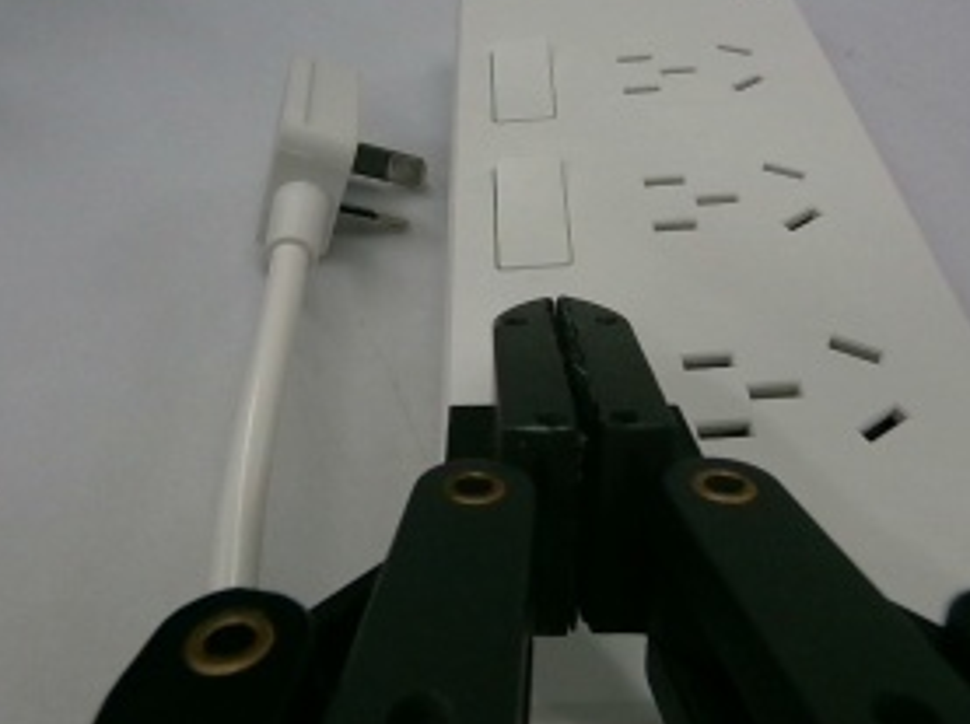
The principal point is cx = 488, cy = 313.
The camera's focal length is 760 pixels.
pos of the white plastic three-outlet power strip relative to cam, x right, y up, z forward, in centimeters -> (3.6, 2.4, 14.6)
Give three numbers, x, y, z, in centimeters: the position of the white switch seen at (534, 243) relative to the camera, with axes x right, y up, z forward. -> (0.8, 1.3, 14.0)
